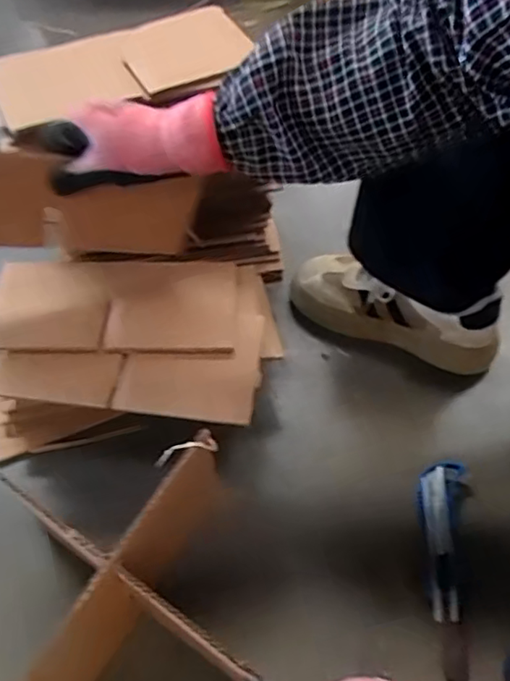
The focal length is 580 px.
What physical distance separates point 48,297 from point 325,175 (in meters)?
0.312

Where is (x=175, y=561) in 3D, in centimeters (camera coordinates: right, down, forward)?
(-7.0, 19.3, 50.0)

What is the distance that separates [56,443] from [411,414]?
393 millimetres

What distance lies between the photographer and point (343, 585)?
1.741ft

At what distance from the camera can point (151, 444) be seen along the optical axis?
63.3 cm

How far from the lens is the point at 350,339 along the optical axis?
0.705m

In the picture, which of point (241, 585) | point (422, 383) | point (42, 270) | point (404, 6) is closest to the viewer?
point (404, 6)

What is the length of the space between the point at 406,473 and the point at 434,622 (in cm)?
14.5

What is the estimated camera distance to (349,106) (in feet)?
1.291

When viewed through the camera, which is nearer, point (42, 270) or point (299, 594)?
point (299, 594)

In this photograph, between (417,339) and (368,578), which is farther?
(417,339)

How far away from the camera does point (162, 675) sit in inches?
19.02

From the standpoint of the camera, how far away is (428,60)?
0.371 meters

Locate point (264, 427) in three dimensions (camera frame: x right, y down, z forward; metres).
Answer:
(0.010, 0.097, 0.642)

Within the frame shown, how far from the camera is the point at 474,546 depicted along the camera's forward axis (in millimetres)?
543

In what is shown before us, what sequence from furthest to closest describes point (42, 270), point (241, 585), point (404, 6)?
point (42, 270)
point (241, 585)
point (404, 6)

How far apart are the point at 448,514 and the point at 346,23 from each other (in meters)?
0.434

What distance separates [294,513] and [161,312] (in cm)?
23.6

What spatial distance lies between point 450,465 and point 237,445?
21.7 cm

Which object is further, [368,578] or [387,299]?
[387,299]

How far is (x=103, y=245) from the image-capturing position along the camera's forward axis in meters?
0.547

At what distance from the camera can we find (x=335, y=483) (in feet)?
1.965

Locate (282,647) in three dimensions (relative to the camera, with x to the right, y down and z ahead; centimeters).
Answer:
(2.3, 26.1, 49.0)
